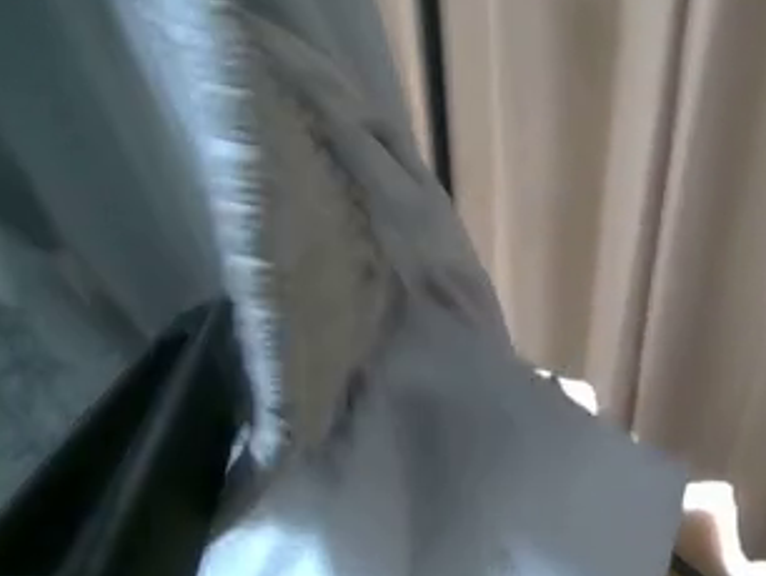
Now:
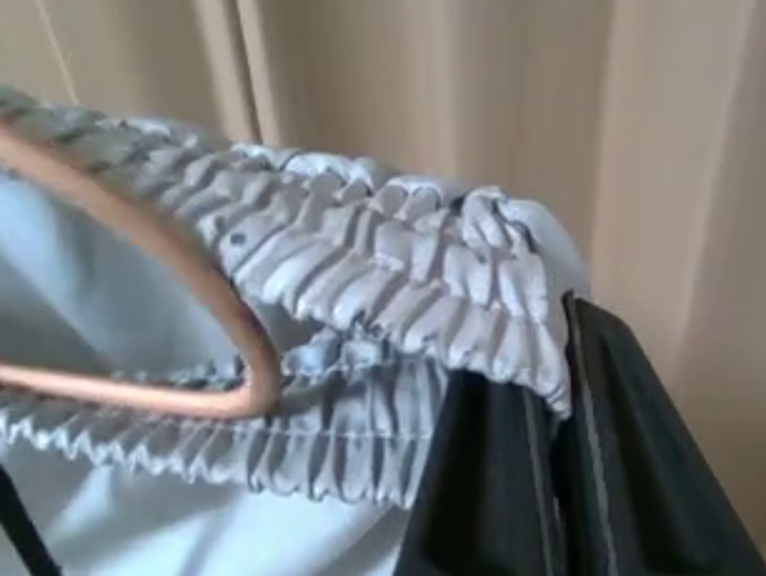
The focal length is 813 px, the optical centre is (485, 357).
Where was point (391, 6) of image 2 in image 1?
out of view
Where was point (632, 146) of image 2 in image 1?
out of view
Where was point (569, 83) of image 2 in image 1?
out of view
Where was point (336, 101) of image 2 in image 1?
out of view
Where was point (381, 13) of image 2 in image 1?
out of view
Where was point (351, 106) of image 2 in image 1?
out of view
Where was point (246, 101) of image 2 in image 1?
out of view
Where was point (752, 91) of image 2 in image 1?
out of view
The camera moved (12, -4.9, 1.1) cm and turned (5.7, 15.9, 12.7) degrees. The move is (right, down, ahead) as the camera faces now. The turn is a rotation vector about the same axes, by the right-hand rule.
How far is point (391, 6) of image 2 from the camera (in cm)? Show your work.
Same point in image 1: out of view, so can't triangulate
Depth by eye ~ 56.9 cm
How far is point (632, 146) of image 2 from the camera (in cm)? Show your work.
Same point in image 1: out of view, so can't triangulate
Depth by eye ~ 57.4 cm
